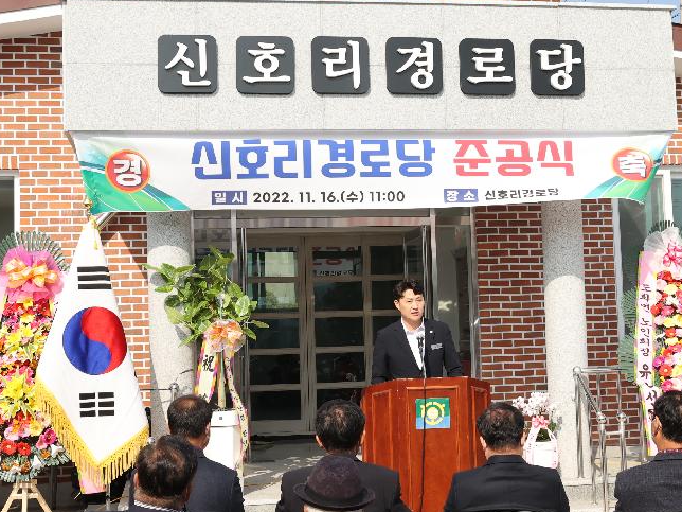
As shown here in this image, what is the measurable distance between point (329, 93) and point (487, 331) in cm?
296

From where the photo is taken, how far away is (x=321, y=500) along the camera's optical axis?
380cm

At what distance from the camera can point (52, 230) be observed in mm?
9790

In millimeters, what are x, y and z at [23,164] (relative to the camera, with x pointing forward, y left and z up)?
(9786, 2746, 791)

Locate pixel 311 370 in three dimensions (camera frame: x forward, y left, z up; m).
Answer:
(12.27, 0.32, -1.25)

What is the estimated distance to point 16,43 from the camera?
32.2 ft

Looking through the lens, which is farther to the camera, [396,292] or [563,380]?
[563,380]

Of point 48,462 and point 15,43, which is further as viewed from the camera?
point 15,43

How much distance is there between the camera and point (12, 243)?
8.69m

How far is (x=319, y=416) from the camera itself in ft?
17.6

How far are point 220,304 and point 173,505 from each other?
4.56 meters

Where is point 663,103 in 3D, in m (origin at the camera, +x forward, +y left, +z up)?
(8.96, -2.62, 1.24)

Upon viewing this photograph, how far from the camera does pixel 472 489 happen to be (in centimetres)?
484

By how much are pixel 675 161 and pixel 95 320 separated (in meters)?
5.86

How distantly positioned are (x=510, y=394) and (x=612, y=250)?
173 cm

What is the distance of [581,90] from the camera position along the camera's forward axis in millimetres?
8878

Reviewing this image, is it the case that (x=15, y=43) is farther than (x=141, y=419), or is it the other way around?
(x=15, y=43)

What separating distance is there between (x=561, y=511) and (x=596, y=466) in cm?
456

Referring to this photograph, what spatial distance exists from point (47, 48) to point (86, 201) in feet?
5.35

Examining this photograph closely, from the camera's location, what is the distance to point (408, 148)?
867cm

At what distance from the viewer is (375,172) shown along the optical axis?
859 cm
